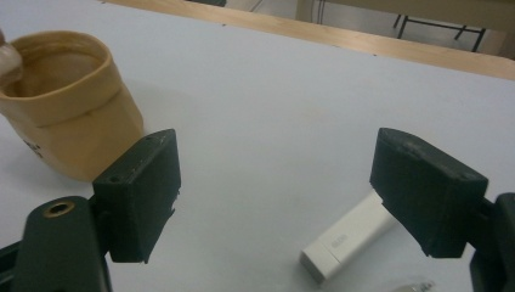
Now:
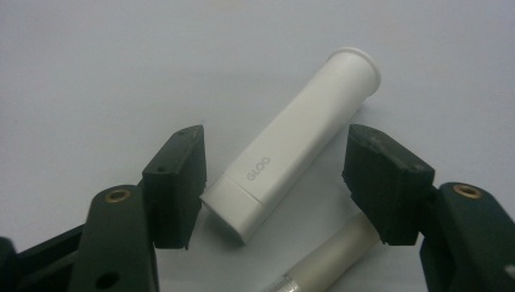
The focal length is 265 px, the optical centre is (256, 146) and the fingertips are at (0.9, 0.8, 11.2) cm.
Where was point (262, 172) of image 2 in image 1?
[342, 243]
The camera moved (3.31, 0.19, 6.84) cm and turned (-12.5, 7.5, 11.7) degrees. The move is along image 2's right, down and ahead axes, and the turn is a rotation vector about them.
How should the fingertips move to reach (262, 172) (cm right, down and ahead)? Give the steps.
Match in image 1: (342, 243)
Lens distortion: small
Corrected for the turn = (342, 243) rotated by (12.5, -7.5, -11.7) degrees = (313, 165)
Parallax in x = 313 - 262 = 51 px
Pixels from centre = 313 - 256 = 57 px
Depth = (focal length * move right - pixels from centre * move ahead) / parallax = (265 * 3.31 - 57 * 6.84) / 51 = (877.15 - 389.88) / 51 = 487.27 / 51 = 9.6 cm
Right of the camera = (x - centre x) * depth / focal length = (262 - 256) * 9.6 / 265 = 0.2 cm
Down from the camera = (y - centre y) * depth / focal length = (172 - 146) * 9.6 / 265 = 0.9 cm
Offset = (right, down, depth) - fingertips = (0.2, 0.9, 9.6) - (0.9, 0.8, 11.2) = (-0.7, 0.1, -1.6) cm
Between the fingers? yes
